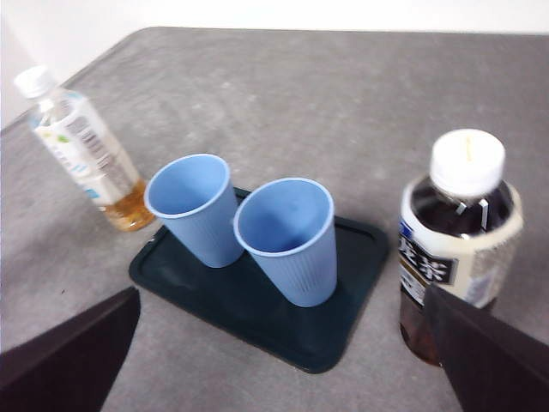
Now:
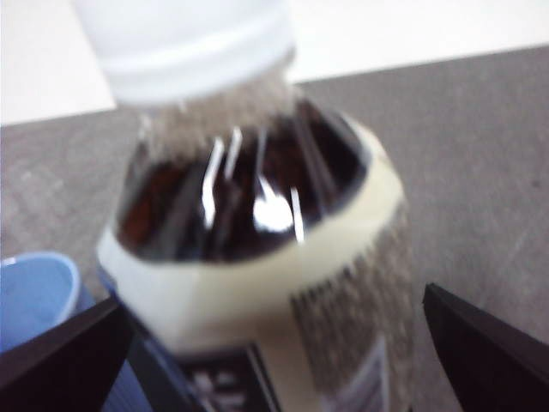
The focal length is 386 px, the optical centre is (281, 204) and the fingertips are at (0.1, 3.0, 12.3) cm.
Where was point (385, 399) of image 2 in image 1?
[489, 286]
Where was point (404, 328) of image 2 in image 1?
[505, 265]
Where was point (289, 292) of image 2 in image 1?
[474, 248]
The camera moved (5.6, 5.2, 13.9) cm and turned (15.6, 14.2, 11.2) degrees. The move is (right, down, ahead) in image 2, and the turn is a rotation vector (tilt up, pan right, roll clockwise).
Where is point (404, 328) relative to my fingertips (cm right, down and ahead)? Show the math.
Match in image 1: (505, 265)
Lens distortion: small, but there's too little parallax to triangulate reliably
Estimated depth ≈ 12.2 cm
Right of the camera = (x − centre x) × depth ÷ focal length = (404 − 281) × 12.2 ÷ 386 = 3.9 cm
Down from the camera = (y − centre y) × depth ÷ focal length = (328 − 204) × 12.2 ÷ 386 = 3.9 cm
Offset = (right, down, depth) − fingertips = (3.9, 3.9, 12.2) − (0.1, 3.0, 12.3) = (3.8, 0.9, -0.1) cm
Between the fingers? maybe
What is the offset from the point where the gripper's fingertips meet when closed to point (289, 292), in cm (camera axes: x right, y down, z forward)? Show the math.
Match in image 1: (474, 248)
Lens distortion: small
With the camera's turn undone = (474, 248) rotated by (-15.6, -14.2, -11.2) degrees = (387, 322)
Disparity in x = 387 − 289 = 98 px
Pixels from centre = 387 − 281 = 106 px
Depth = (focal length × move right − pixels from centre × move ahead) ÷ disparity = (386 × 5.6 − 106 × 13.9) ÷ 98 = (2161.6 − 1473.4) ÷ 98 = 688.2 ÷ 98 = 7.0 cm
Right of the camera = (x − centre x) × depth ÷ focal length = (289 − 281) × 7.0 ÷ 386 = 0.1 cm
Down from the camera = (y − centre y) × depth ÷ focal length = (292 − 204) × 7.0 ÷ 386 = 1.6 cm
Offset = (right, down, depth) − fingertips = (0.1, 1.6, 7.0) − (0.1, 3.0, 12.3) = (0.0, -1.4, -5.3) cm
Between the fingers? no
